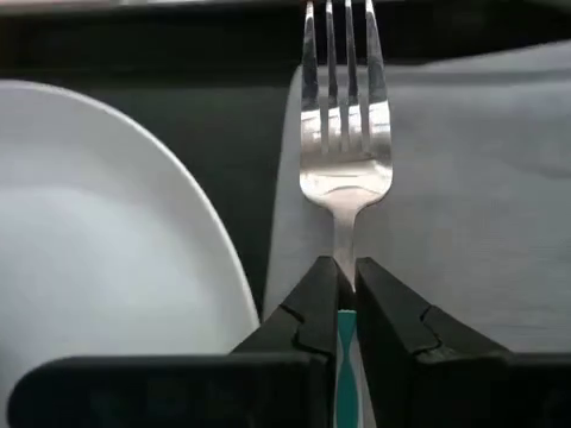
Which is more close to camera, the spot at x=477, y=231 or the spot at x=132, y=27?
=> The spot at x=477, y=231.
Which is more close to camera, the spot at x=86, y=156 or the spot at x=174, y=332?
=> The spot at x=174, y=332.
Which is more close to camera, the spot at x=556, y=114 or the spot at x=83, y=240?
=> The spot at x=556, y=114.
what depth is the spot at x=26, y=139 at
No need to be exact.
=> 163 millimeters.
distance the spot at x=26, y=139 and the spot at x=83, y=240
No need to be exact.
=> 49 millimeters.
